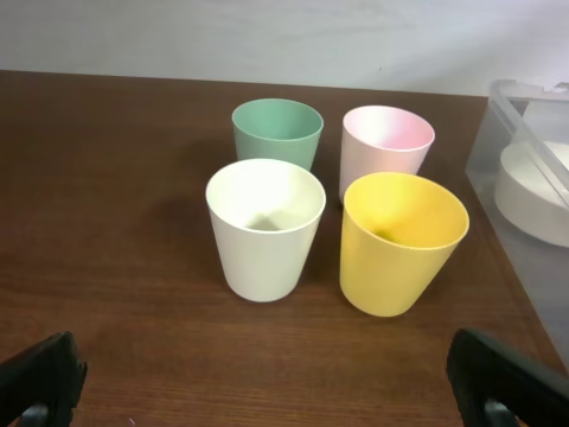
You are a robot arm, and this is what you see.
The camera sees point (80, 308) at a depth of 0.273 meters.
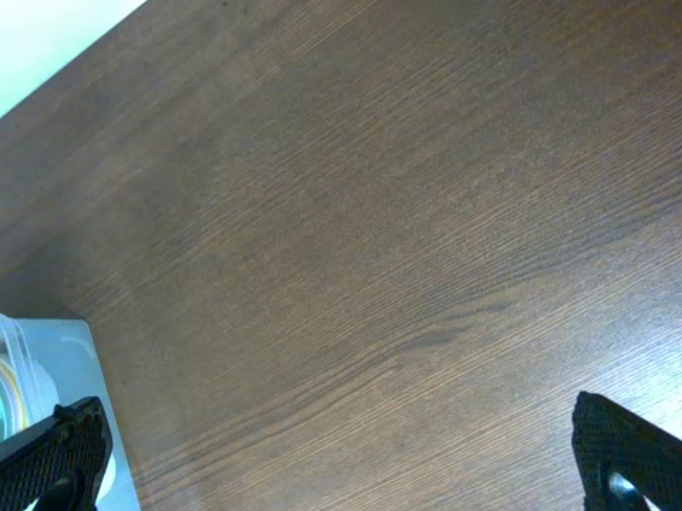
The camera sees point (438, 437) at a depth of 0.362 meters.
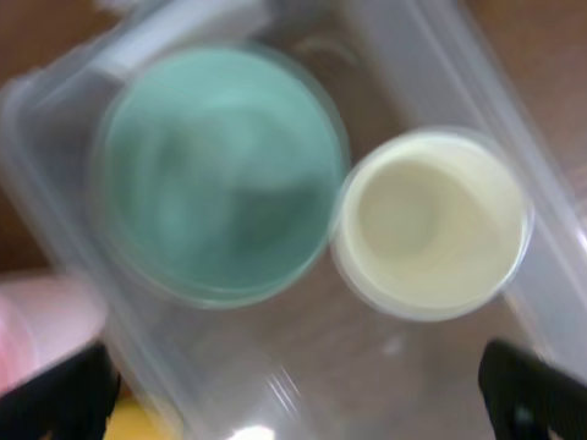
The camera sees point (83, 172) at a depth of 0.276 meters.
